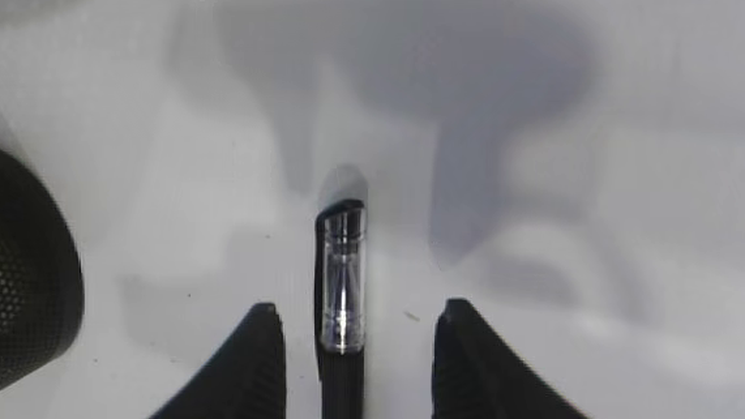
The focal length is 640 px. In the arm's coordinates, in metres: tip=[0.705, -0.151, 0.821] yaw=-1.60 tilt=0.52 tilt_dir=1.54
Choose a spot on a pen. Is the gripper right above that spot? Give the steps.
Pen: at (341, 223)
Going straight down, the gripper lands at: (414, 252)
Error right in the image ≈ -0.015 m
Error up in the image ≈ 0.007 m
Image right, in the arm's axes = (cos(yaw), sin(yaw)) = (cos(-1.60), sin(-1.60)) = (-0.029, -1.000)
Image up, in the arm's axes = (-sin(yaw), cos(yaw)) = (1.000, -0.029)
Move = error right × image right + error up × image up = -0.015 × (-0.029, -1.000) + 0.007 × (1.000, -0.029) = (0.007, 0.015) m
Target = tip + move = (0.705, -0.151) + (0.007, 0.015) = (0.712, -0.136) m
Length of the move = √(0.007² + 0.015²) = 0.017 m
Lined up (within 0.02 m)? 0.017 < 0.02, so yes
